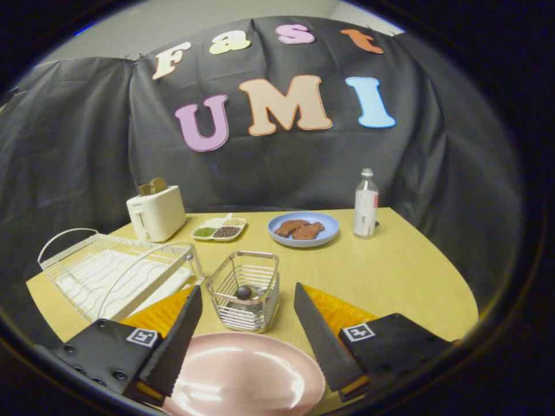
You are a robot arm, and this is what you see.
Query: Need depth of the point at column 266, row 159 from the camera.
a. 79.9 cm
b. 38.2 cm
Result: a
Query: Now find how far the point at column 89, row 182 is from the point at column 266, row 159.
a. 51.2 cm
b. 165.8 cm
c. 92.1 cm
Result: c
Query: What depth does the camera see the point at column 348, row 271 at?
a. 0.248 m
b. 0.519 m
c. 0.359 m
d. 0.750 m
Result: c
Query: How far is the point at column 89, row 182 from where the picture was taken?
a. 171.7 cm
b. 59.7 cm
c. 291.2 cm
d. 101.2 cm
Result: b
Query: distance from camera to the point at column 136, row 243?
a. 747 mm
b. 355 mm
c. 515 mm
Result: b
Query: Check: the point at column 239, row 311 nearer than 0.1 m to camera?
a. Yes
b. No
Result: b
